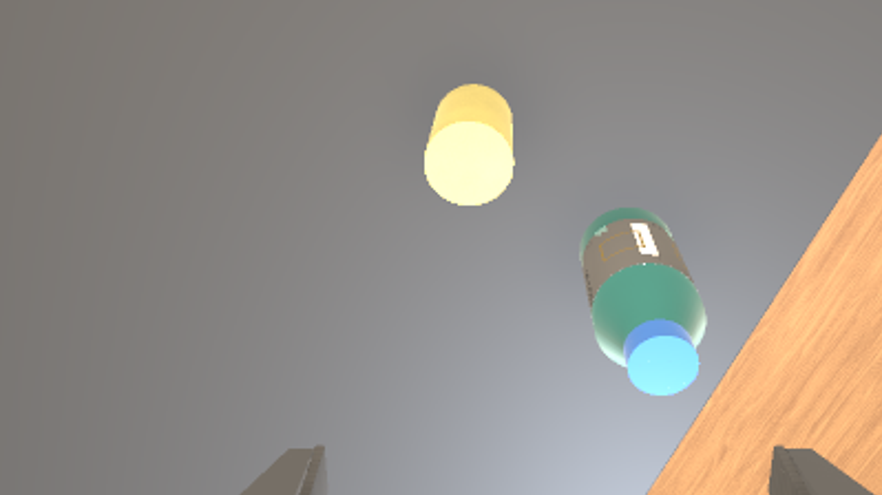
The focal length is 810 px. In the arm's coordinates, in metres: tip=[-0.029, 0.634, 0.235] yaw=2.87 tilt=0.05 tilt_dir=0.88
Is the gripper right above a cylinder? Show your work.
Cylinder: at (471, 146)
Going straight down, the gripper lands at: (518, 70)
Gap right in the image ≈ -0.021 m
Gap up in the image ≈ -0.018 m
Image right, in the arm's axes = (cos(yaw), sin(yaw)) = (cos(2.87), sin(2.87)) = (-0.963, 0.268)
Image up, in the arm's axes = (-sin(yaw), cos(yaw)) = (-0.268, -0.963)
Move = gap right · image right + gap up · image up = -0.021 · (-0.963, 0.268) + (-0.018) · (-0.268, -0.963) = (0.025, 0.012) m
New position = tip + move = (-0.029, 0.634) + (0.025, 0.012) = (-0.004, 0.646) m
Distance to move = √(0.025² + 0.012²) = 0.028 m
Lined up (within 0.02 m)? 0.028 ≥ 0.02, so no
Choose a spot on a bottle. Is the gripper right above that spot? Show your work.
Bottle: at (642, 299)
Going straight down, the gripper lands at: (518, 70)
Gap right in the image ≈ 0.054 m
Gap up in the image ≈ -0.082 m
Image right, in the arm's axes = (cos(yaw), sin(yaw)) = (cos(2.87), sin(2.87)) = (-0.963, 0.268)
Image up, in the arm's axes = (-sin(yaw), cos(yaw)) = (-0.268, -0.963)
Move = gap right · image right + gap up · image up = 0.054 · (-0.963, 0.268) + (-0.082) · (-0.268, -0.963) = (-0.030, 0.093) m
New position = tip + move = (-0.029, 0.634) + (-0.030, 0.093) = (-0.059, 0.727) m
Distance to move = √((-0.030)² + 0.093²) = 0.098 m
Lined up (within 0.02 m)? 0.098 ≥ 0.02, so no
